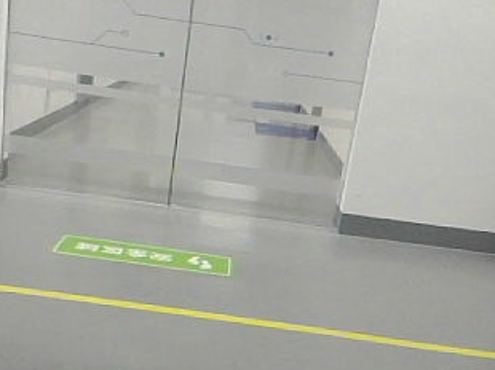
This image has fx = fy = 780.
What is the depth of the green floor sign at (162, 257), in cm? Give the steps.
Actual size ≈ 76.8 cm
Edge pixels: (58, 243), (231, 267)
Size in pixels = sqrt((231 - 58)^2 + (267 - 243)^2) = 175 px
Distance = focal length * actual size / size in pixels = 780 * 76.8 / 175 = 342.3 cm
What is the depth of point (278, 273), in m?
3.42
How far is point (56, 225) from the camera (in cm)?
371.4
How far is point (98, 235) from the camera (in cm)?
361.8
